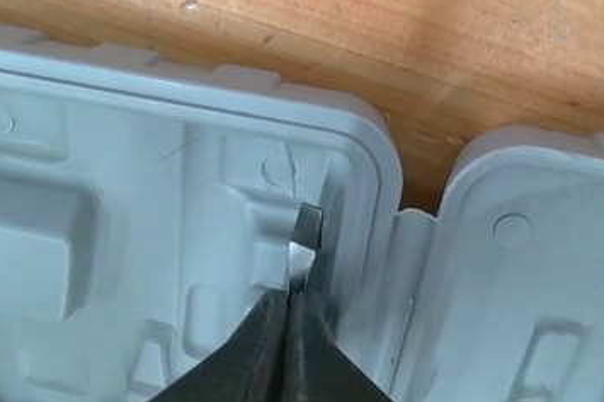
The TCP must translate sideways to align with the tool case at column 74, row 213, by 5.0 cm left.
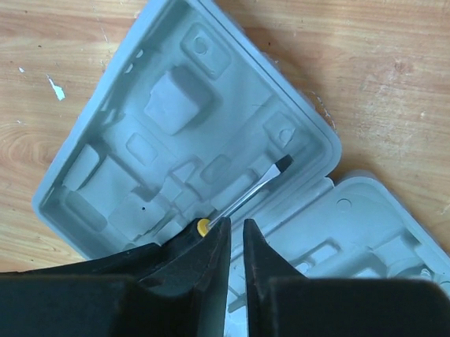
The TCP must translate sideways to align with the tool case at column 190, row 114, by 2.7 cm left.
